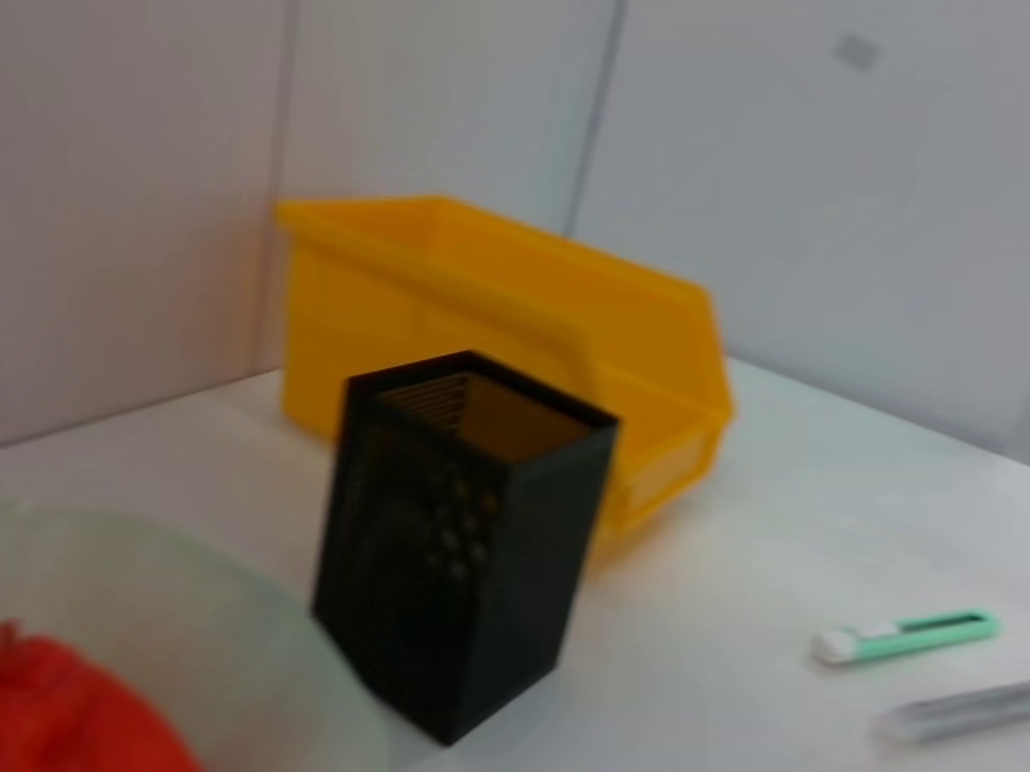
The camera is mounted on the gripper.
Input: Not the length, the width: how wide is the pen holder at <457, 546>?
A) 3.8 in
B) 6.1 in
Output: A) 3.8 in
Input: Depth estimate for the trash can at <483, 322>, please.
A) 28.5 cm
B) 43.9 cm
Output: B) 43.9 cm
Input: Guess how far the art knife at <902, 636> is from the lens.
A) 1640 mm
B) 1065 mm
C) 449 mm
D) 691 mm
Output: C) 449 mm
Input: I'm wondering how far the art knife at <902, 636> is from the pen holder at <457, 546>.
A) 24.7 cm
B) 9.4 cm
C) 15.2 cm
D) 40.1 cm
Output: A) 24.7 cm
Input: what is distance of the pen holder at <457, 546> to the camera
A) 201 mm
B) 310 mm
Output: B) 310 mm
